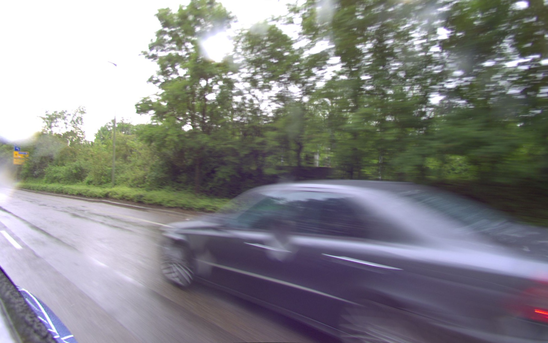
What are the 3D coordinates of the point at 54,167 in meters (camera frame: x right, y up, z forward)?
(-22.35, 0.34, 29.51)

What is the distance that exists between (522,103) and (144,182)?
52.1 feet

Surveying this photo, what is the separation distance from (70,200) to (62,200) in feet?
1.82

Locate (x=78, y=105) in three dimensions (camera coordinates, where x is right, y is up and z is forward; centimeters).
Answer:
(-2147, 715, 3206)

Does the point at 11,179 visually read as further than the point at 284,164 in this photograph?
Yes

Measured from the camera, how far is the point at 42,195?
23.4m

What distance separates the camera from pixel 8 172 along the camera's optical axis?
144ft

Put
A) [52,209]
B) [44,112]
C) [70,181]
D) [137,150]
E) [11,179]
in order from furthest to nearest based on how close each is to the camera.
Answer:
[11,179]
[44,112]
[70,181]
[137,150]
[52,209]

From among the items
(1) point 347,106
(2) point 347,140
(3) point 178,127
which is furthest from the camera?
(3) point 178,127

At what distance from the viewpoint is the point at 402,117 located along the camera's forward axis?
668cm

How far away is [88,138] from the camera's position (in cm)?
3179

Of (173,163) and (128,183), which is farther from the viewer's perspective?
(128,183)

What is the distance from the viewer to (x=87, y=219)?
32.5 ft

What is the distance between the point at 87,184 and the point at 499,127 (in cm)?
2322

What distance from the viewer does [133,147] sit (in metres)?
19.1

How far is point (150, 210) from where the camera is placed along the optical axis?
1114cm

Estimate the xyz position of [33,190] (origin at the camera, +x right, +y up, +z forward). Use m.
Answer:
(-23.45, -1.94, 28.22)

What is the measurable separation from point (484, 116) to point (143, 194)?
1276 centimetres

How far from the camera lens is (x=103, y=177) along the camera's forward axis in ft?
63.7

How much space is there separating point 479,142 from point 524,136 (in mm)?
609

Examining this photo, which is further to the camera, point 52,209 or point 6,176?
point 6,176

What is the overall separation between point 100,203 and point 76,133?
20.5 metres

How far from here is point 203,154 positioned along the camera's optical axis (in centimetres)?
1134
